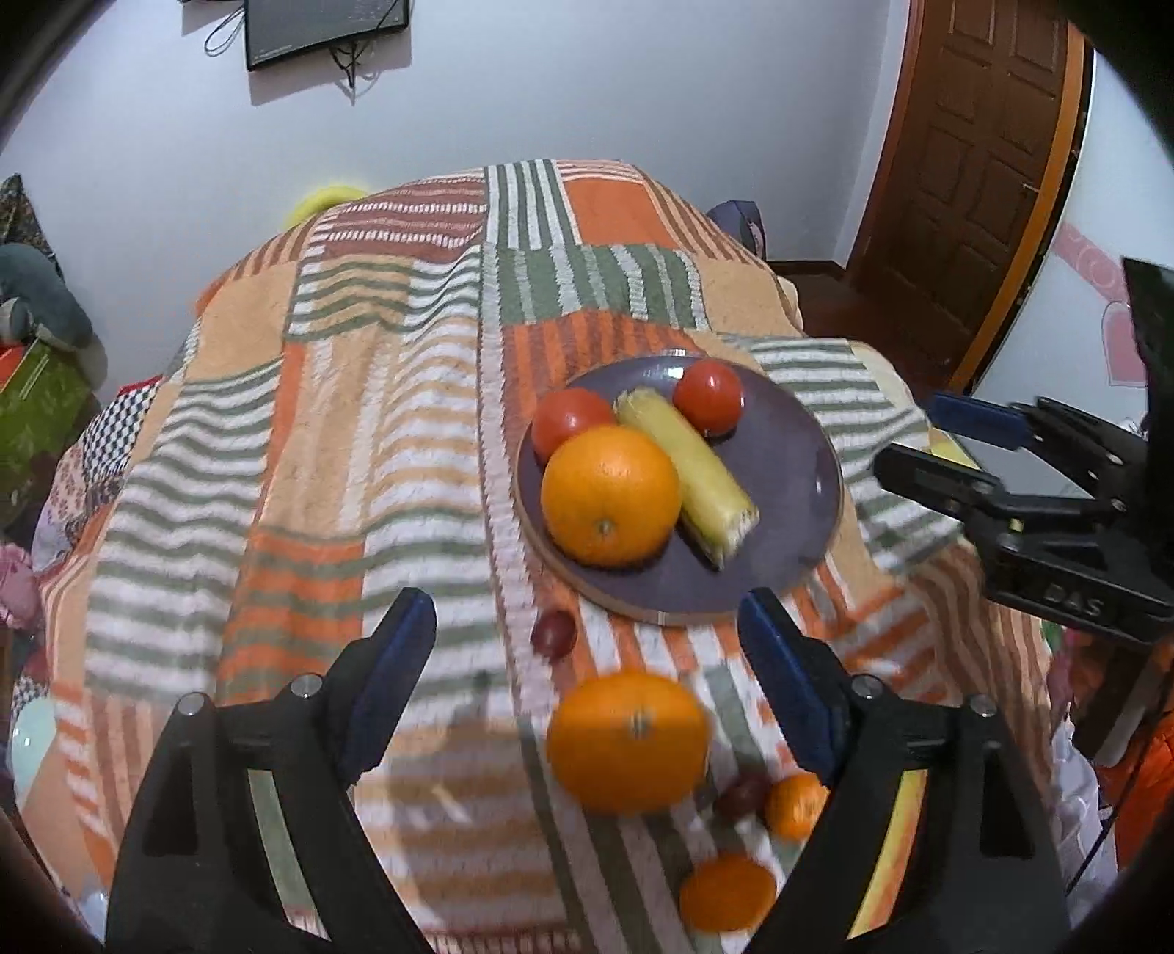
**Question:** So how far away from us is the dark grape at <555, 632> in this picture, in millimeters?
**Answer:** 197 millimeters

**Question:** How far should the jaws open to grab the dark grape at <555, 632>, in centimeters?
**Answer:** 2.1 centimeters

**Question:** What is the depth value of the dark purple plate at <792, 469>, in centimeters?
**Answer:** 26.1 centimeters

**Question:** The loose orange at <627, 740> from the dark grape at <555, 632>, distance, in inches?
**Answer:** 2.7 inches

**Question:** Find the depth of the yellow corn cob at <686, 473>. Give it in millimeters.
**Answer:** 230 millimeters

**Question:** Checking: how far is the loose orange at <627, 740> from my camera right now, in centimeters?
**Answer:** 13.8 centimeters

